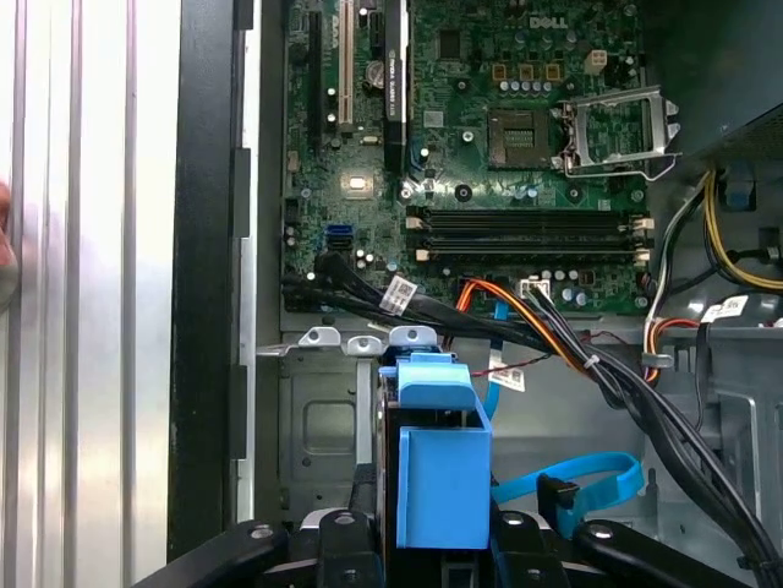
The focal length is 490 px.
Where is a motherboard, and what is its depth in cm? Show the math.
Pixel: (489, 147)
Edge pixels: (287, 148), (650, 157)
Size in the image = √((650 - 287)² + (157 - 148)²) = 363 px
Actual size ≈ 23.5 cm
Distance from the camera = focal length · actual size / size in the image = 490 · 23.5 / 363 = 31.7 cm
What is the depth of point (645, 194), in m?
0.326
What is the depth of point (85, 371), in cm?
33.3
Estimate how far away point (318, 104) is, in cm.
32.4
